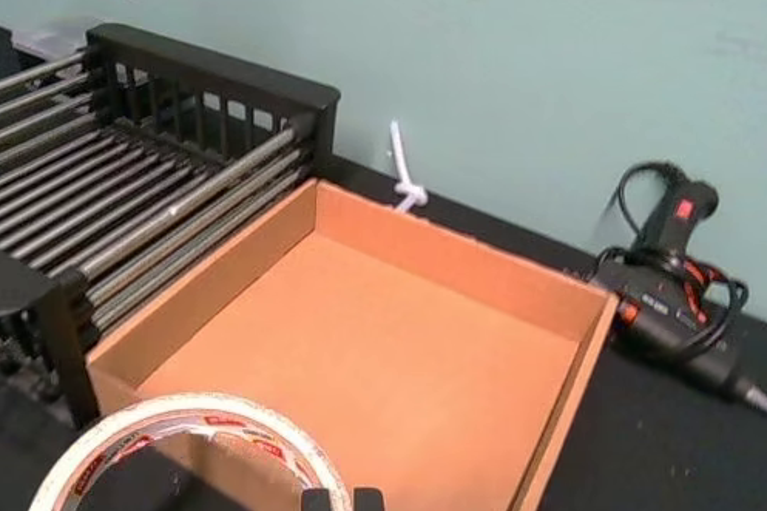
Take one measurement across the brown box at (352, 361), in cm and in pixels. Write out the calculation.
True size ≈ 20.1 cm
Opposite edges: (174, 284), (559, 452)
Apparent size = √((559 − 174)² + (452 − 284)²) = 420 px
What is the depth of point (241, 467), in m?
0.25
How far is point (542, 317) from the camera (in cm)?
36.1
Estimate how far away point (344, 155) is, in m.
0.52
